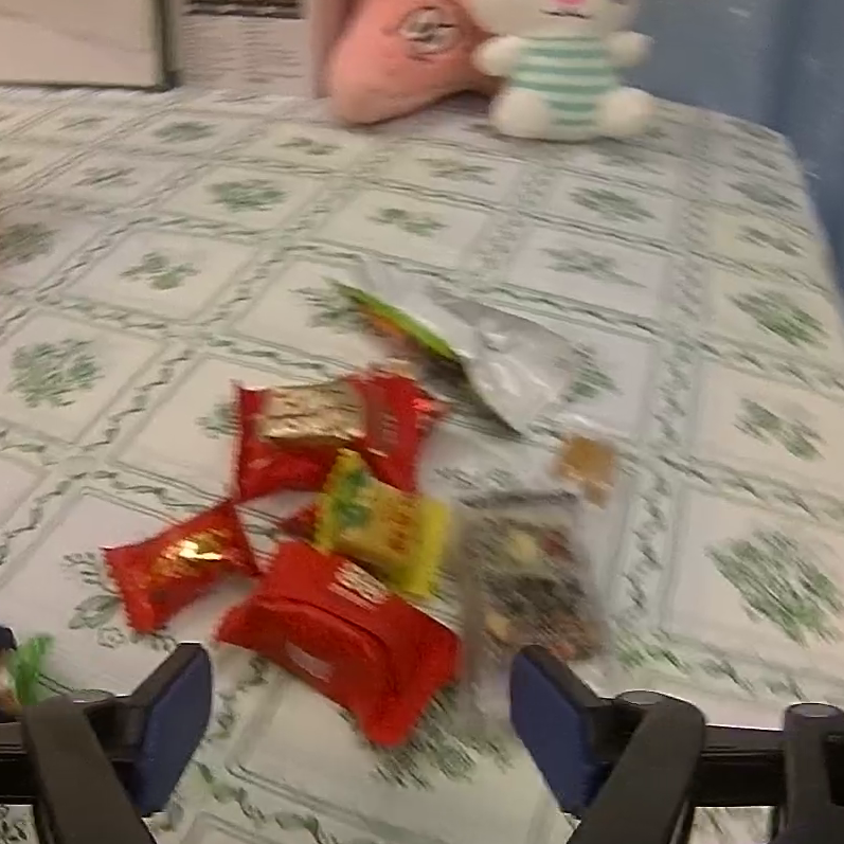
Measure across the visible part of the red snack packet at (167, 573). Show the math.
Physical size ≈ 4.3 cm
Endpoints: (119, 593), (248, 542)
Size in pixels = √((248 - 119)² + (593 - 542)²) = 139 px
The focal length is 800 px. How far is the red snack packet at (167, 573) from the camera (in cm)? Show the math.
Depth = focal length · physical size / size in pixels = 800 · 4.3 / 139 = 24.7 cm
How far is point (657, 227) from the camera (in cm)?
42.5
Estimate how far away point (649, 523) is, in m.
0.266
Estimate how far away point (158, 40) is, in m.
0.574
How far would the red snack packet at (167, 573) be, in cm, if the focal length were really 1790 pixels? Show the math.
Depth = focal length · physical size / size in pixels = 1790 · 4.3 / 139 = 55.4 cm
